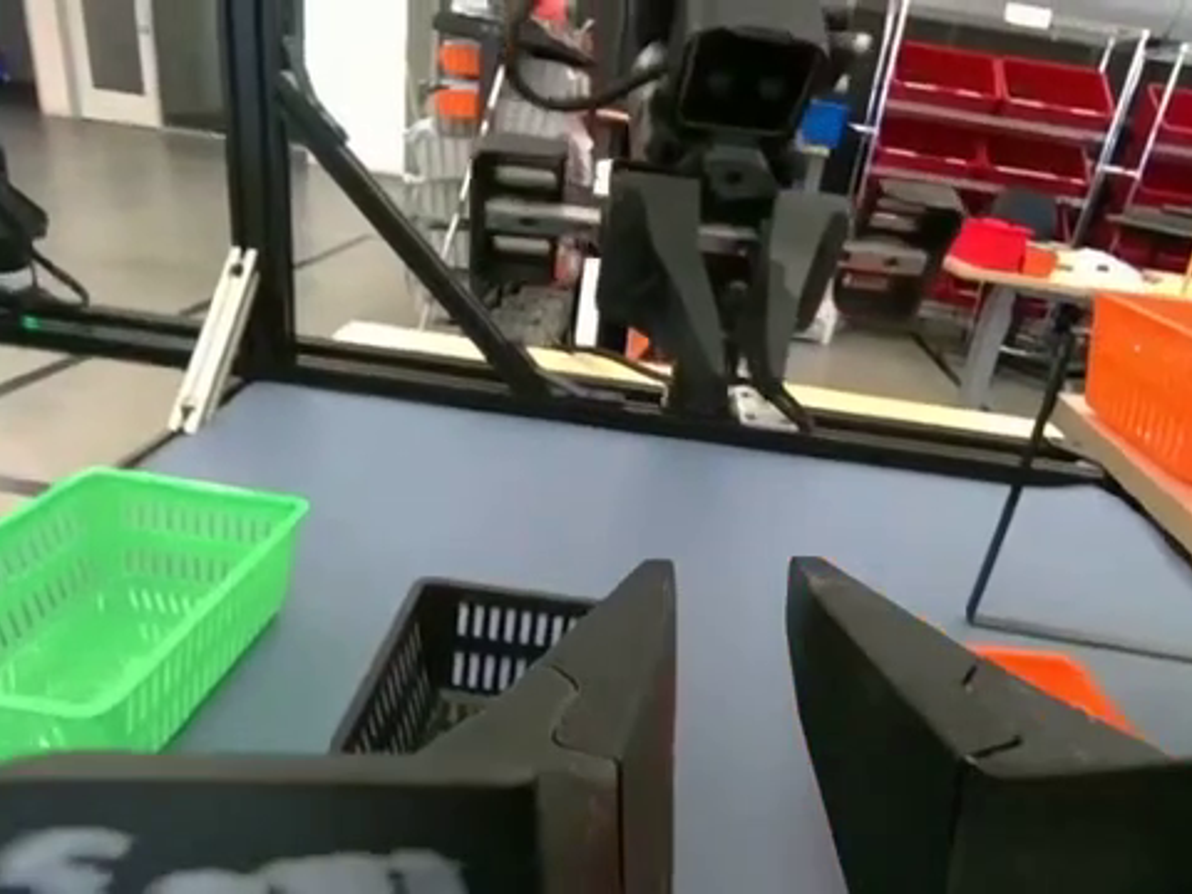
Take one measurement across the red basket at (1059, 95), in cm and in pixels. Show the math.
True size ≈ 47.6 cm
Edges: (1003, 86), (1111, 102)
Size in pixels = √((1111 - 1003)² + (102 - 86)²) = 109 px
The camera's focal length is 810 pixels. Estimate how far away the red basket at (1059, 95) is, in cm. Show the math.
Depth = focal length · true size / size in pixels = 810 · 47.6 / 109 = 353.7 cm
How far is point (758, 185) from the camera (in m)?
0.280
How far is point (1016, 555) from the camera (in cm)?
52.8
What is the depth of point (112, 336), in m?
0.611
